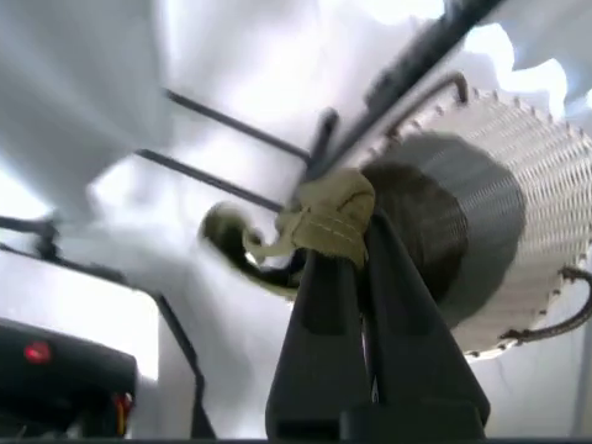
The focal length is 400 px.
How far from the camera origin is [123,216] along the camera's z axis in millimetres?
870

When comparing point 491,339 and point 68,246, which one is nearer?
point 491,339

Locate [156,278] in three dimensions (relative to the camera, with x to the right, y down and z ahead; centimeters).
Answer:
(-29.8, 11.9, 86.8)

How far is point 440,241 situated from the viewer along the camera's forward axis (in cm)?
91.4

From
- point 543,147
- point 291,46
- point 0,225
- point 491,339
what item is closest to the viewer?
point 491,339

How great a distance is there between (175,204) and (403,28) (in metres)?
0.750

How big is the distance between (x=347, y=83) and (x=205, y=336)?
2.273 feet

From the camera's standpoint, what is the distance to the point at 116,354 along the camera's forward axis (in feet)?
1.945

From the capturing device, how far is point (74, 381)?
58.6 centimetres

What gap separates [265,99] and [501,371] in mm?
900

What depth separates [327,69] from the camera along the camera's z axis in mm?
1002

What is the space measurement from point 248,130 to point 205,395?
0.594 m

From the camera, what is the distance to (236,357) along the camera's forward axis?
87.4 centimetres

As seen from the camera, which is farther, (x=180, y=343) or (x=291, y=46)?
(x=291, y=46)

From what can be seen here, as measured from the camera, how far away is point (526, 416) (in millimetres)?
984

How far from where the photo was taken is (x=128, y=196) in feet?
2.882

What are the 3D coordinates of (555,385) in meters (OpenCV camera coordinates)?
(0.683, 0.430, 1.008)

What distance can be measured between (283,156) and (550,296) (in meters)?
0.628

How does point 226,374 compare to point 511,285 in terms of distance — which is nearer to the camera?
point 511,285

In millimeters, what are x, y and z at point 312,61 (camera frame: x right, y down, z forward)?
(42, -403, 998)

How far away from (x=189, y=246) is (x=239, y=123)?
0.304 meters

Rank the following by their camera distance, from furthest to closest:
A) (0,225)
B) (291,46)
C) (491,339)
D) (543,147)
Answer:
(291,46)
(0,225)
(543,147)
(491,339)

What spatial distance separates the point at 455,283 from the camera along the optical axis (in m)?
0.802
